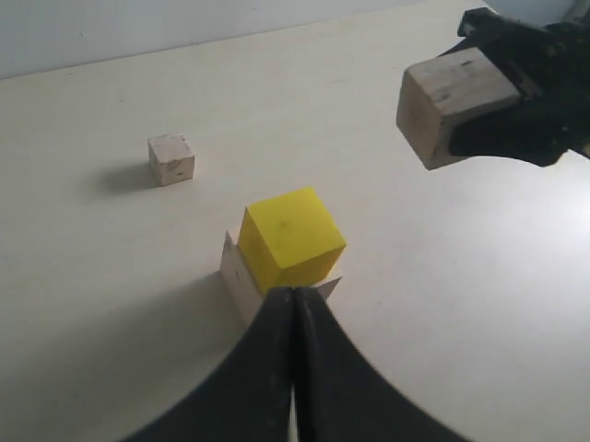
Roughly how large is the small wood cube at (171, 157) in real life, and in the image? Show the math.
Physical size ≈ 5.4 cm
Endpoints: (165, 134), (178, 181)
Size in the image = √((178 − 165)² + (181 − 134)²) = 49 px
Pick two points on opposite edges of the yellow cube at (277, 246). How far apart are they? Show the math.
Physical size ≈ 8.0 cm
Endpoints: (246, 261), (333, 220)
Size in the image = √((333 − 246)² + (261 − 220)²) = 96 px
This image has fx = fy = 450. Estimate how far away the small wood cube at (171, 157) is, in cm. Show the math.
Depth = focal length × physical size ÷ size in the image = 450 × 5.4 ÷ 49 = 49.6 cm
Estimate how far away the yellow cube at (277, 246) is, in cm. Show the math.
Depth = focal length × physical size ÷ size in the image = 450 × 8.0 ÷ 96 = 37.5 cm
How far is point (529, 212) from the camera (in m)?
0.617
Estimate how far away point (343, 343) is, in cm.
8.8
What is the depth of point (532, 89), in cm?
24.0
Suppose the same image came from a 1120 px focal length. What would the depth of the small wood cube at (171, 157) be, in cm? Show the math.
Depth = focal length × physical size ÷ size in the image = 1120 × 5.4 ÷ 49 = 123.4 cm
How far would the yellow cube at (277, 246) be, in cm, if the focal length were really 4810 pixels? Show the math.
Depth = focal length × physical size ÷ size in the image = 4810 × 8.0 ÷ 96 = 400.8 cm
